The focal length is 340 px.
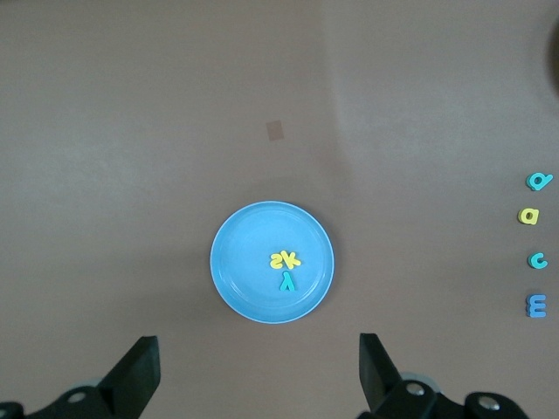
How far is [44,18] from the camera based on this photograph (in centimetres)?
55.6

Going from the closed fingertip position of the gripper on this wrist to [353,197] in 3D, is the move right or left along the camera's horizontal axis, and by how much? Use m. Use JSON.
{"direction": "right", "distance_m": 0.124}

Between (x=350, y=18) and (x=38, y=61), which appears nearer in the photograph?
(x=350, y=18)

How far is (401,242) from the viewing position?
0.543 meters

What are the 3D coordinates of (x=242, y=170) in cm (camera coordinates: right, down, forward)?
(-6.5, -7.0, 55.3)

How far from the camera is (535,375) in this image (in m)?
0.543

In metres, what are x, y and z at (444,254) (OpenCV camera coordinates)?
(0.259, 0.066, 0.539)

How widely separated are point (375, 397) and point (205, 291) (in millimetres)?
484

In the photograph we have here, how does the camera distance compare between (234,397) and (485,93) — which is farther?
(234,397)

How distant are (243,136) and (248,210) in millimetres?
121

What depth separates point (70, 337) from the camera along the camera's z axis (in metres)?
0.601

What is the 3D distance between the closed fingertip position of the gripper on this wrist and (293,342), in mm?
435

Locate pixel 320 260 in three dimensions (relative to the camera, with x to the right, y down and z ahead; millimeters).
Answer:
(62, 76, 546)

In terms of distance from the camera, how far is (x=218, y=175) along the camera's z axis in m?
0.557

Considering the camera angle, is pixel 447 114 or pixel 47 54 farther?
pixel 47 54

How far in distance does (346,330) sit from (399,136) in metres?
0.326

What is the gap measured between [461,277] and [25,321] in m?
0.758

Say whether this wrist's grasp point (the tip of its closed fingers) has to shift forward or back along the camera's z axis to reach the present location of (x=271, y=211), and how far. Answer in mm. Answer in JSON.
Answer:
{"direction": "forward", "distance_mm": 382}

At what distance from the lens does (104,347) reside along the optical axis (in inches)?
23.51

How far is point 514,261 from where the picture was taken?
53.1 centimetres

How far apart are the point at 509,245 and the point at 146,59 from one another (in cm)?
65.6

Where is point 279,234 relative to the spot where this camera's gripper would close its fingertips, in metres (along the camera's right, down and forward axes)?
(0.005, -0.028, 0.387)

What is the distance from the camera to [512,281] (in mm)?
534

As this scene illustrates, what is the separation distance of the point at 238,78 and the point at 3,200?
462 mm

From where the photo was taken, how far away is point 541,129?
51.3 cm
